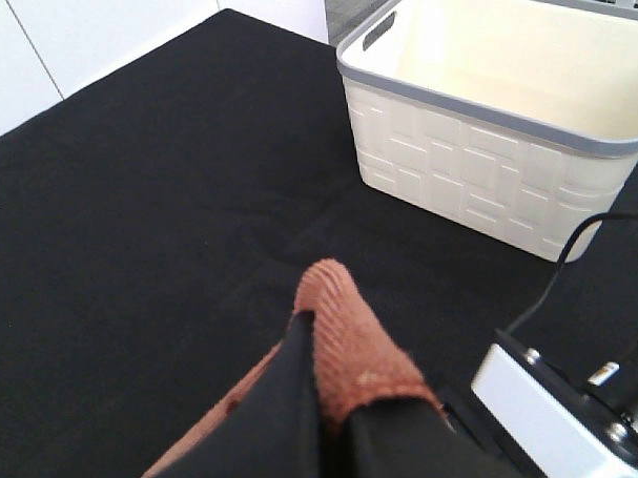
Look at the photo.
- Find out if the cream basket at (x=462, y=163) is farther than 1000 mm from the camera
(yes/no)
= no
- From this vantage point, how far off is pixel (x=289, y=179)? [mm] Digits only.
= 763
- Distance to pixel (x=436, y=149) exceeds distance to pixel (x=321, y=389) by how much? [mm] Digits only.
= 503
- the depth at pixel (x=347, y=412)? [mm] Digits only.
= 79
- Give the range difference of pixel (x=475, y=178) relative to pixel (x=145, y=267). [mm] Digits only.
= -104
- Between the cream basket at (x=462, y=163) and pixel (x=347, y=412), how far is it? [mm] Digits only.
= 542
